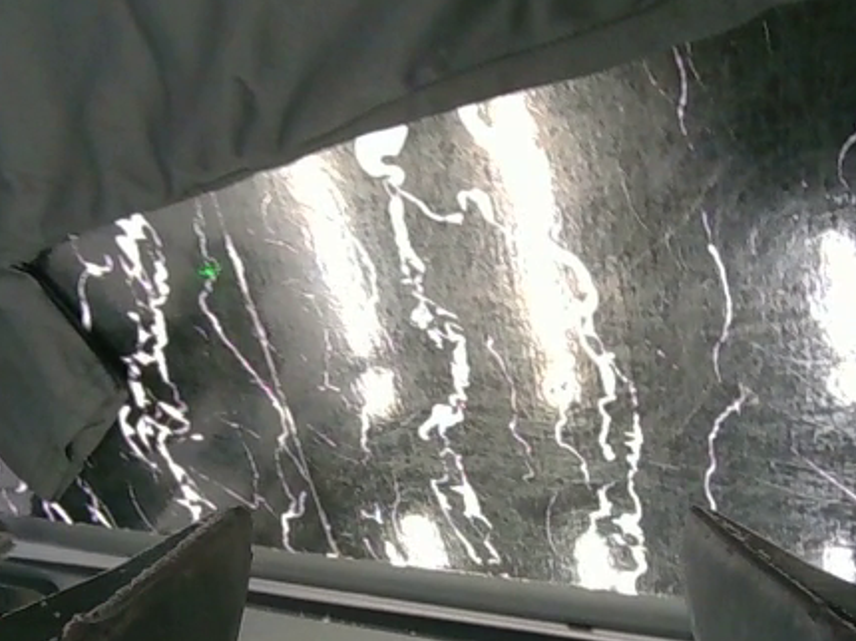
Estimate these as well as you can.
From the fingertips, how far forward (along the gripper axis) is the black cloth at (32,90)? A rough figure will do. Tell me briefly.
Looks like 8 inches.
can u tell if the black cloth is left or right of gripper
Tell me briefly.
Left.
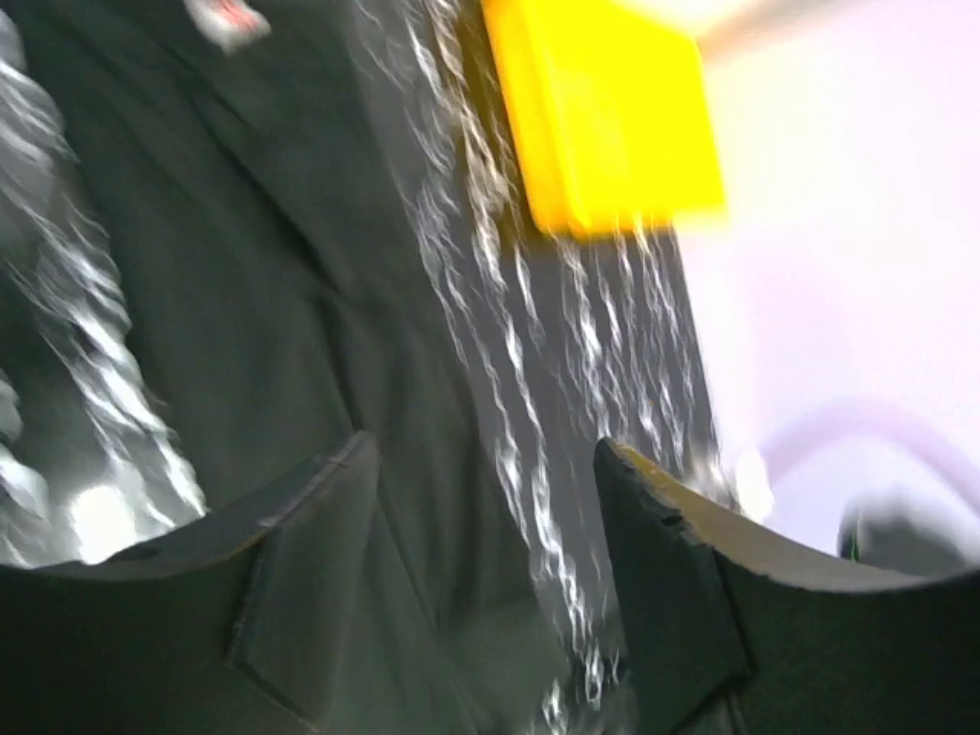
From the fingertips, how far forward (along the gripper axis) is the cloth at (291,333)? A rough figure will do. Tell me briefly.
Looks like 7 inches.
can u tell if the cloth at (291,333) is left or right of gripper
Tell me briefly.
Left.
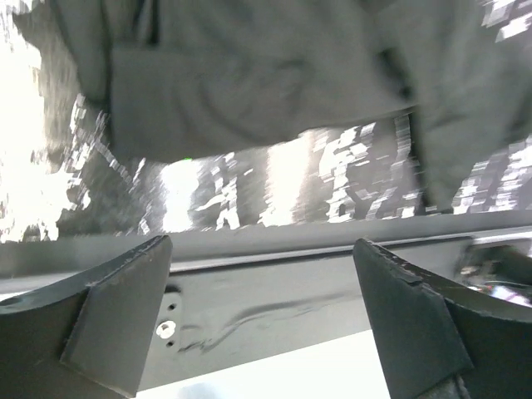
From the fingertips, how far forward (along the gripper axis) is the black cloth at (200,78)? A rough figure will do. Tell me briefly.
Looks like 6 inches.
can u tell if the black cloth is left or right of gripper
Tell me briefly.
Left.
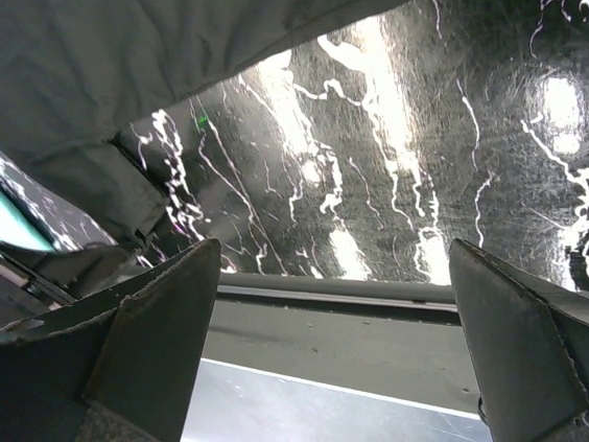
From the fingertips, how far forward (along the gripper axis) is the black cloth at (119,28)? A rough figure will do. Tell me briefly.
Looks like 7 inches.
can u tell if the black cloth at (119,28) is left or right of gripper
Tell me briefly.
Left.
